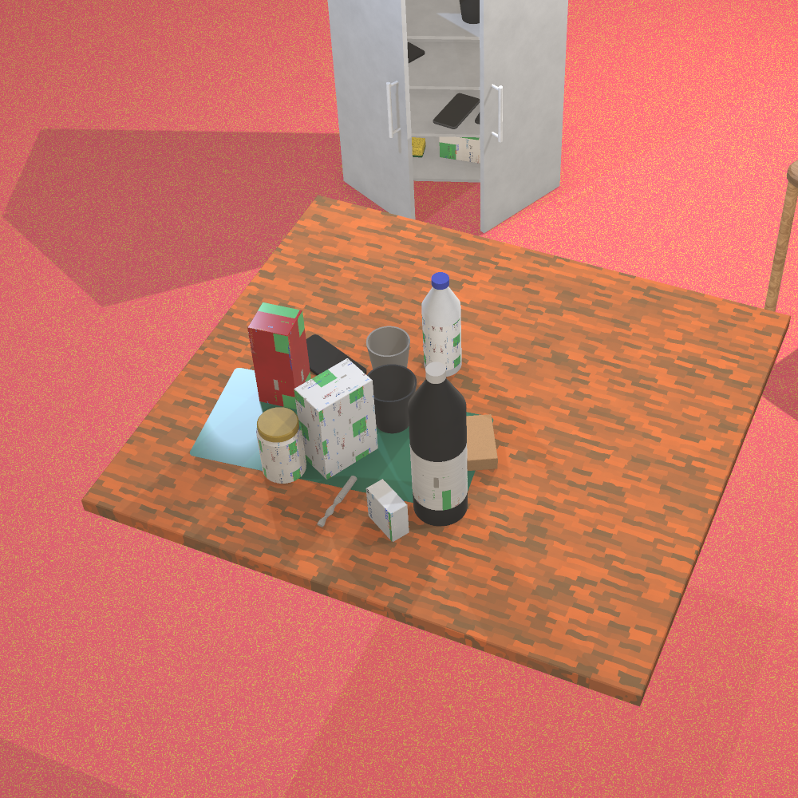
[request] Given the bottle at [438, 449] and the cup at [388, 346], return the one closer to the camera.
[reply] the bottle
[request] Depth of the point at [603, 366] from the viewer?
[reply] 2.54 meters
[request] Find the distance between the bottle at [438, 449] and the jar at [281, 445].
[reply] 0.28 meters
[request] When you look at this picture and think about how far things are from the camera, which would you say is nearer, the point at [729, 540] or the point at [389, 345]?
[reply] the point at [389, 345]
